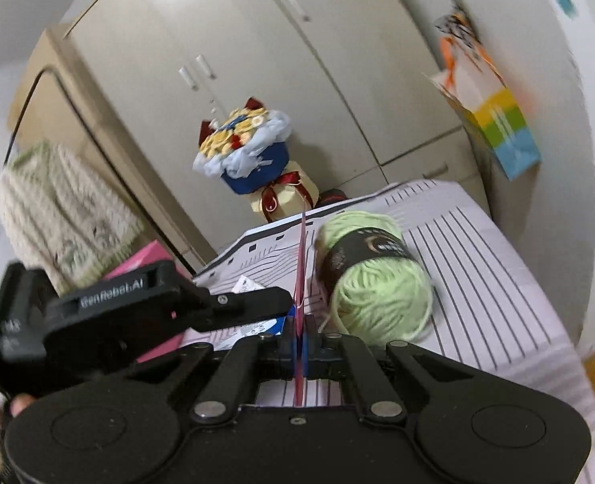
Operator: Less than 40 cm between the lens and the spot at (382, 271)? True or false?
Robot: true
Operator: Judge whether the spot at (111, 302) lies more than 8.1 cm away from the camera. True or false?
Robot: true
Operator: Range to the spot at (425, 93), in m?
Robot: approximately 0.83 m
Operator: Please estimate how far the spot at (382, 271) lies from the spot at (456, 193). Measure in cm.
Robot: approximately 21 cm
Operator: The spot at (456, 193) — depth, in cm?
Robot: approximately 31 cm
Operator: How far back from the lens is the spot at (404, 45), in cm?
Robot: approximately 76 cm
